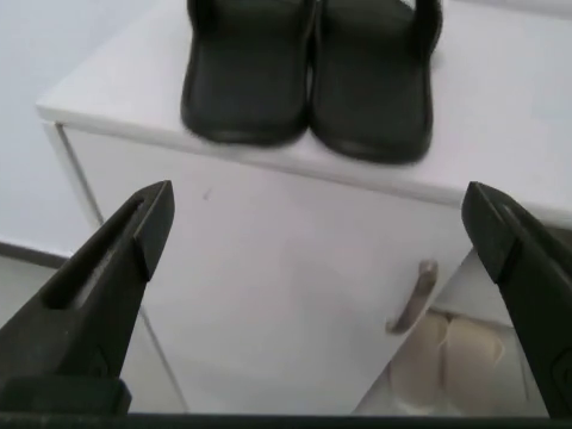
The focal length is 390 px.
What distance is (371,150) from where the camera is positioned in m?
0.218

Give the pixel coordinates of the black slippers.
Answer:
(309, 72)

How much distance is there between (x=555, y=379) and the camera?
3.22 inches

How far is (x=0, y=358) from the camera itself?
65 millimetres

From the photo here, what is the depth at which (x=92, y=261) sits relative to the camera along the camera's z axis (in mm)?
87

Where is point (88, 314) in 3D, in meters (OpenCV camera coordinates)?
(-0.038, 0.019, 0.075)

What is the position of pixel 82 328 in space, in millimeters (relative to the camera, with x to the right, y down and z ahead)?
(-37, 21, 72)

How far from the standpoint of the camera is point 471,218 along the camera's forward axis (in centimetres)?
12.1

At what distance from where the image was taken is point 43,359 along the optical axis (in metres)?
0.065

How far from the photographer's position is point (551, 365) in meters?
0.083

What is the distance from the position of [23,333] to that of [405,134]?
7.94 inches

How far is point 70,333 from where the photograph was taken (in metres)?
0.070
